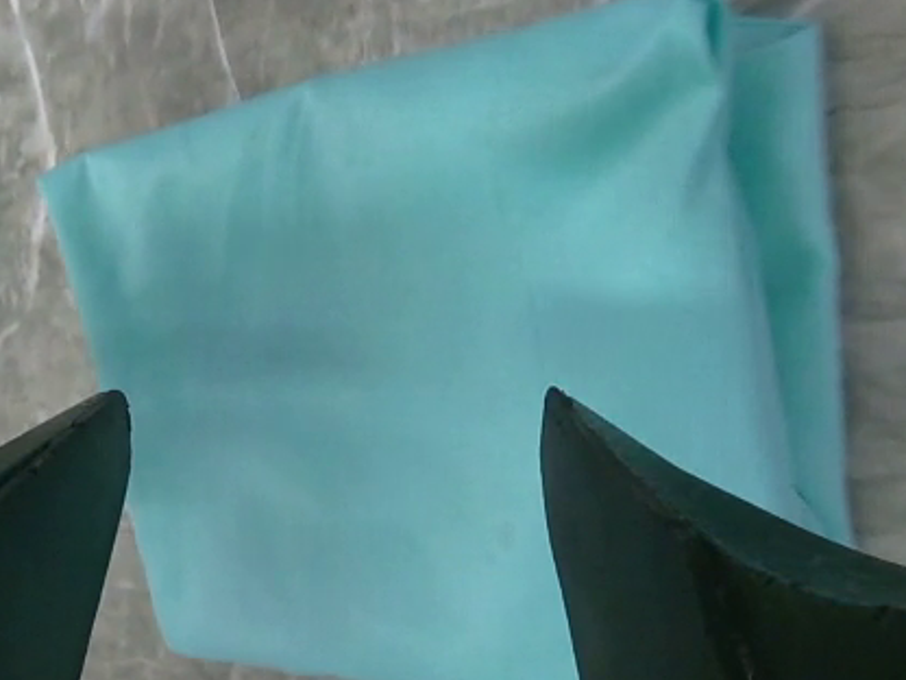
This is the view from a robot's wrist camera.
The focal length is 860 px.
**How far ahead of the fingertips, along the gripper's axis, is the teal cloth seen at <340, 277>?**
87 mm

